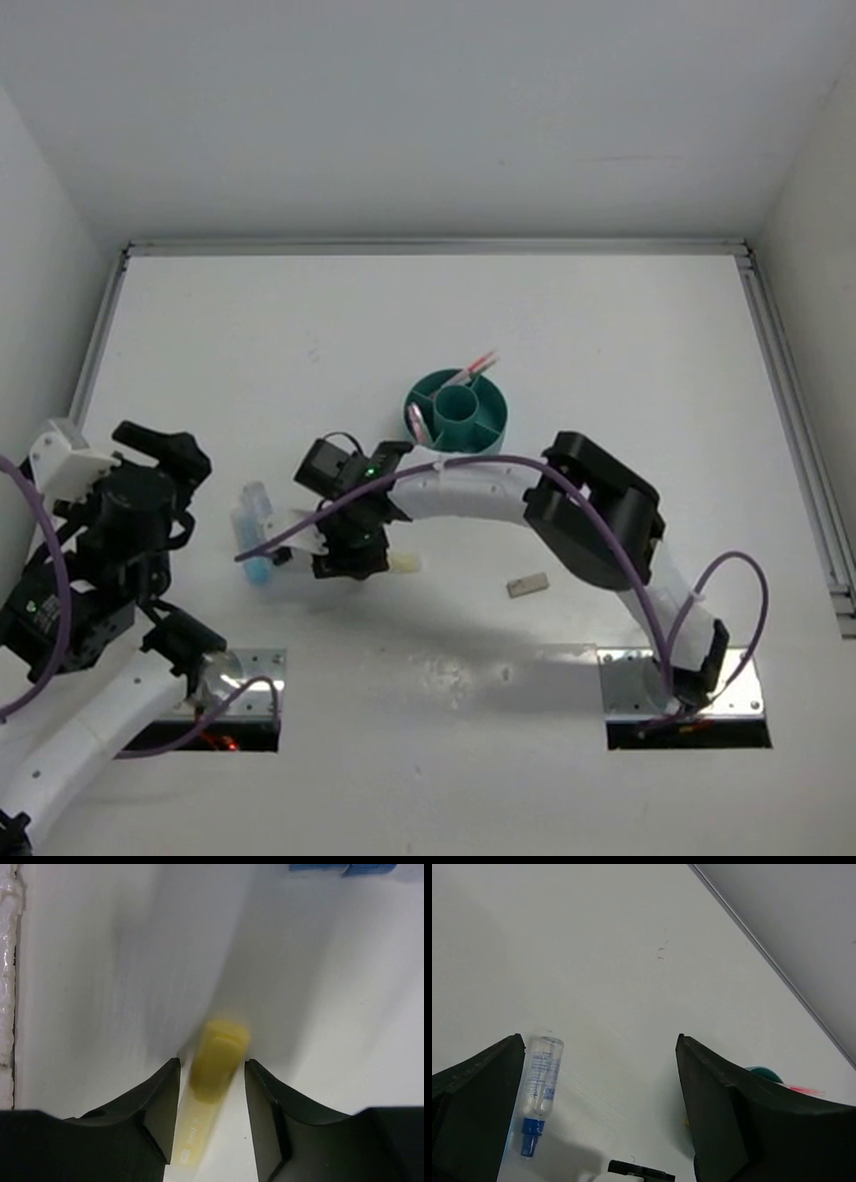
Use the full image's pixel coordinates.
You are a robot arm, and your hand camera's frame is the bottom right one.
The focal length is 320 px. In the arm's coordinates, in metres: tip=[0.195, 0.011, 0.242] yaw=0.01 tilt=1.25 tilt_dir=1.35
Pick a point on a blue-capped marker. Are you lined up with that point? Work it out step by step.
Blue-capped marker: at (538, 1094)
Where the gripper would land if lowered vertically: (480, 1080)
Offset right in the image ≈ 0.062 m
Offset up in the image ≈ -0.014 m
Image right, in the arm's axes = (cos(yaw), sin(yaw)) = (cos(0.01), sin(0.01)) = (1.000, 0.010)
Image up, in the arm's axes = (-sin(yaw), cos(yaw)) = (-0.010, 1.000)
Move = offset right × image right + offset up × image up = 0.062 × (1.000, 0.010) + (-0.014) × (-0.010, 1.000) = (0.062, -0.013) m
Goal = tip + move = (0.195, 0.011) + (0.062, -0.013) = (0.257, -0.002) m
Length of the move = √(0.062² + (-0.013)²) = 0.063 m
Lined up (within 0.02 m)? 0.063 ≥ 0.02, so no
